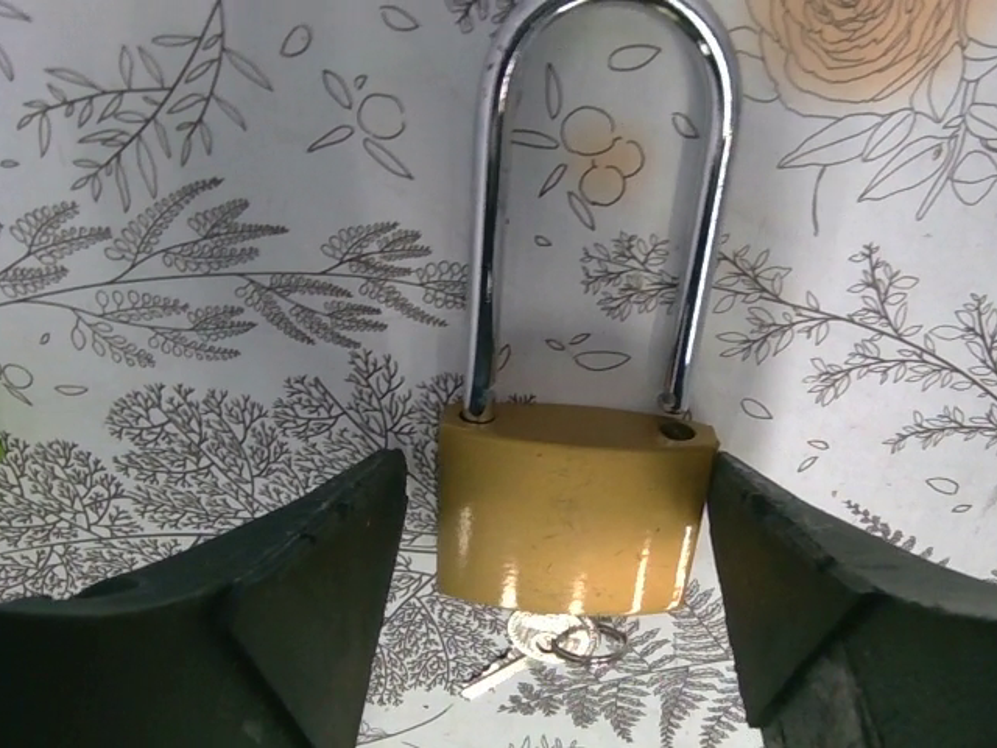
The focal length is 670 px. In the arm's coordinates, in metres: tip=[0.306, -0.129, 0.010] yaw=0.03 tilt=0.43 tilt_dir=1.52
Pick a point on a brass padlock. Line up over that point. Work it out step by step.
Brass padlock: pixel (575, 482)
Going straight down, the gripper lands at: (552, 465)
Gap right in the picture ≈ 0.004 m
Gap up in the picture ≈ 0.006 m, after correcting for the viewing angle (in raw pixels, the point is below the landing spot)
Picture right, in the arm's axes = (cos(yaw), sin(yaw)) = (cos(0.03), sin(0.03)) = (1.000, 0.030)
Picture up, in the arm's axes = (-sin(yaw), cos(yaw)) = (-0.030, 1.000)
Move = gap right × picture right + gap up × picture up = 0.004 × (1.000, 0.030) + 0.006 × (-0.030, 1.000) = (0.004, 0.006) m
Target = tip + move = (0.306, -0.129) + (0.004, 0.006) = (0.310, -0.123) m
Distance to move = √(0.004² + 0.006²) = 0.007 m
Lined up before the move (within 0.02 m)? 0.007 < 0.02, so yes
